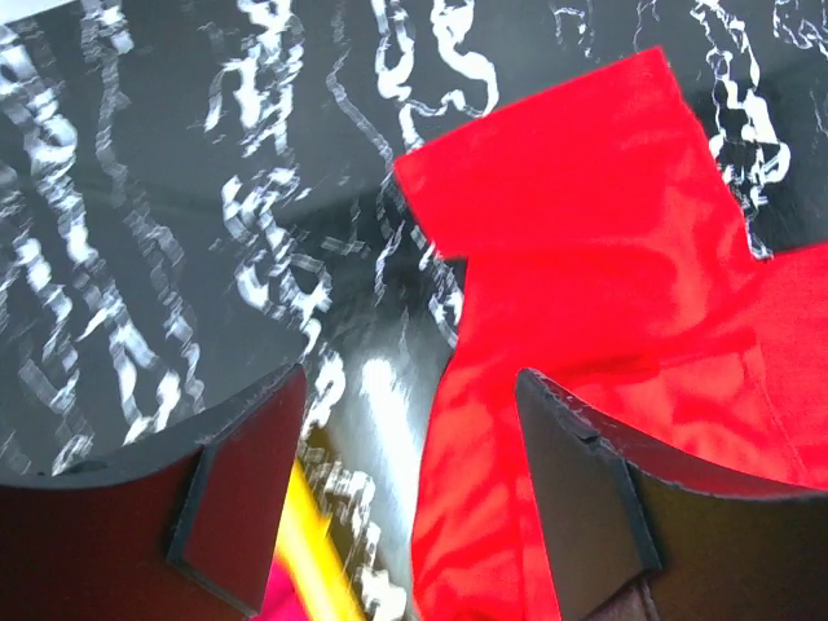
Does the red cloth @ x=616, y=281 appear on the left or right relative to the tool tip?
Options: right | left
right
